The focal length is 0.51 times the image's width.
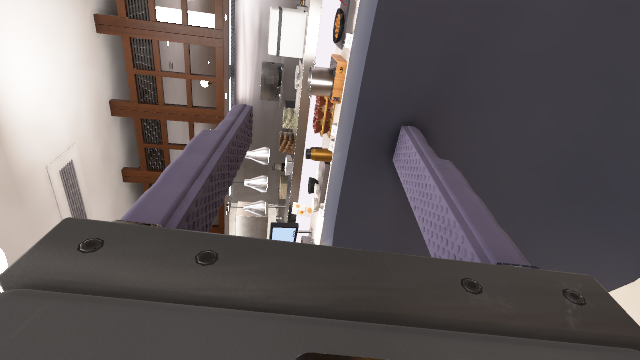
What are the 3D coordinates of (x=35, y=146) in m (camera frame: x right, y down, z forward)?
(-1.477, -0.174, 1.747)

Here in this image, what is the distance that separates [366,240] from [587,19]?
0.188 metres

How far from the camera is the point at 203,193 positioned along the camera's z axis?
118 millimetres

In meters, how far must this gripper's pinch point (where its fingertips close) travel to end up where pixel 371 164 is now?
0.035

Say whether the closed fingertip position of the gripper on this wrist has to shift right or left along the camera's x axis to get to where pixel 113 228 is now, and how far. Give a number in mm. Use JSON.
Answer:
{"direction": "left", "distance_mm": 50}

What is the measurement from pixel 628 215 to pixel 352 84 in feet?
0.916

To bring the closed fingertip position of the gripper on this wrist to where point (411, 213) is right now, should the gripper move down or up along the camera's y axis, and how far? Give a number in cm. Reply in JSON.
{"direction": "down", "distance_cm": 5.2}

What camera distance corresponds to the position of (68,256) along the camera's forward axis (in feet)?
0.221

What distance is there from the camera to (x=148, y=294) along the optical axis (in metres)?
0.063

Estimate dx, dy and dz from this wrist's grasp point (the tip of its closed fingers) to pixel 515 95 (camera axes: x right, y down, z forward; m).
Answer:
(0.117, -0.024, 0.002)

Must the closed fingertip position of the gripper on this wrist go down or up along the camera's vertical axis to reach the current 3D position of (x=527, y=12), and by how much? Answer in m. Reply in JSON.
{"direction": "up", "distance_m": 0.063}

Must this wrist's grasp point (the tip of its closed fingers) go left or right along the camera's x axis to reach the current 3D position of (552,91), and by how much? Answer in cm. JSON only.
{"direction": "right", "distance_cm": 14.3}

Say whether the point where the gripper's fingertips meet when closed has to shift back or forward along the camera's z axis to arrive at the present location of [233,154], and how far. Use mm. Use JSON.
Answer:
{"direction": "back", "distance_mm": 46}

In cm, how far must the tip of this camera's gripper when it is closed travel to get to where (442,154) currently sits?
7.9

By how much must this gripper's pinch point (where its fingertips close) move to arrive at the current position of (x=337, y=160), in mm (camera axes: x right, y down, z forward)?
(8, 15, 17)

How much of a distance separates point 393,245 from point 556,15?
174 mm

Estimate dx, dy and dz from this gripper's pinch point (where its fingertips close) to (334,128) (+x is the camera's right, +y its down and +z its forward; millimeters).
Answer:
(117, -398, 2578)

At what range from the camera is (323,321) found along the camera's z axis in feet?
0.203

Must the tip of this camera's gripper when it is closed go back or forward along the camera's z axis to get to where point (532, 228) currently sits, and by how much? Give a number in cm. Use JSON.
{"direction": "forward", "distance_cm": 6.9}

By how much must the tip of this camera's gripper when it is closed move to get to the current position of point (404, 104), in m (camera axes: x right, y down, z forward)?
(0.046, -0.016, -0.010)
